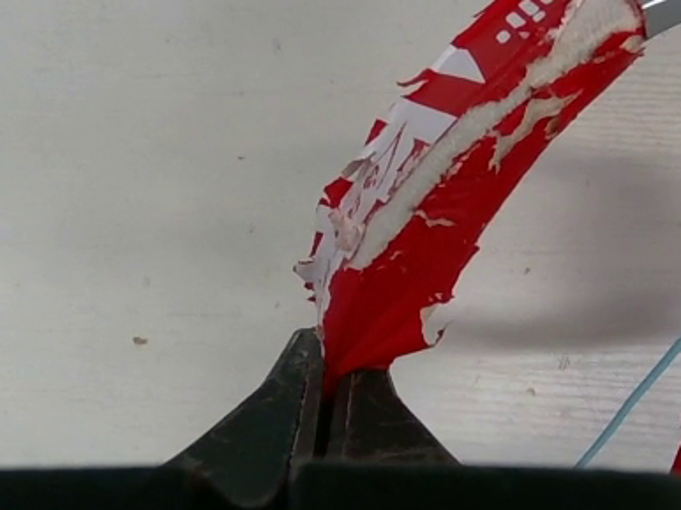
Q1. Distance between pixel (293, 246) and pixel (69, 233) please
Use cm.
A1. The segment joining pixel (293, 246) and pixel (69, 233) has a length of 11.1 centimetres.

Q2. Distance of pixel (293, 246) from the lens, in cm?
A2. Pixel (293, 246) appears at a camera distance of 32.2 centimetres.

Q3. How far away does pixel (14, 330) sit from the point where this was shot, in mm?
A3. From the lens, pixel (14, 330) is about 349 millimetres away.

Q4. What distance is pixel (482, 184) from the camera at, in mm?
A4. From where the picture was taken, pixel (482, 184) is about 103 millimetres away.

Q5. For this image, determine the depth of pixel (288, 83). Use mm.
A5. From where the picture was taken, pixel (288, 83) is about 315 millimetres away.

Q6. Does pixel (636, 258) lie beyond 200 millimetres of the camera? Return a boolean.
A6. True

